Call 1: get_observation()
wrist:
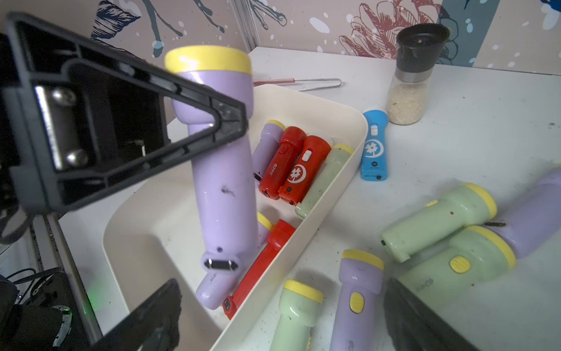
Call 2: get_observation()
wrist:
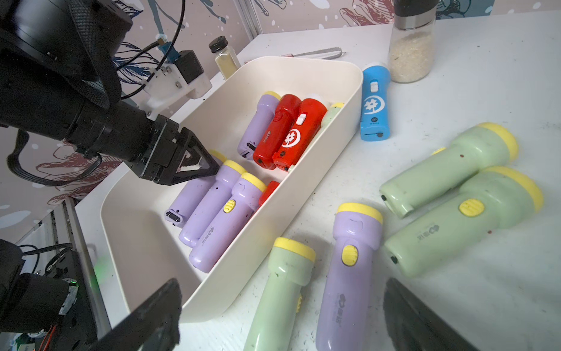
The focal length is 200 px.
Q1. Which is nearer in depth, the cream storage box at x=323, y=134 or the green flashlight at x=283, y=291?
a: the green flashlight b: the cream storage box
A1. a

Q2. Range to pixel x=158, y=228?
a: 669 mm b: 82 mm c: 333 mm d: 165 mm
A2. c

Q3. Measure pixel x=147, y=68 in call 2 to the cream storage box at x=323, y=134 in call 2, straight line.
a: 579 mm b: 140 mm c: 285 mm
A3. a

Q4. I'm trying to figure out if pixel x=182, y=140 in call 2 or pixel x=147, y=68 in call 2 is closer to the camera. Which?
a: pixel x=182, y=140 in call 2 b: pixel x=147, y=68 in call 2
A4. a

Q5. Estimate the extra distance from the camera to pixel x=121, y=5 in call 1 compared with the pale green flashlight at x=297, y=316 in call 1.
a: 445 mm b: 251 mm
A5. b

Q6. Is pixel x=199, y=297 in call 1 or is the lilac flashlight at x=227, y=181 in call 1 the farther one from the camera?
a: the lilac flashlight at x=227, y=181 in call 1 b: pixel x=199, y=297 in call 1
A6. b

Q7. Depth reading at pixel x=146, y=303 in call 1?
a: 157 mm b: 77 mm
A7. b

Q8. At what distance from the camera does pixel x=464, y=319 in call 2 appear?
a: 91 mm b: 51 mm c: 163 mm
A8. c

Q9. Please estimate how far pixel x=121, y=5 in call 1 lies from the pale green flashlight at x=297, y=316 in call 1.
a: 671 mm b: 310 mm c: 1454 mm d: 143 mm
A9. a

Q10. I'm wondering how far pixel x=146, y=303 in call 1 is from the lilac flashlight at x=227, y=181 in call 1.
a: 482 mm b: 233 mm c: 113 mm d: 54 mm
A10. d

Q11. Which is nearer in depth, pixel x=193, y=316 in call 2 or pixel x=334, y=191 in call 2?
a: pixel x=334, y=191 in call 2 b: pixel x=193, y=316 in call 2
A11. b

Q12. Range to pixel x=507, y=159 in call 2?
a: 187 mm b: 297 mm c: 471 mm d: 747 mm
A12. a

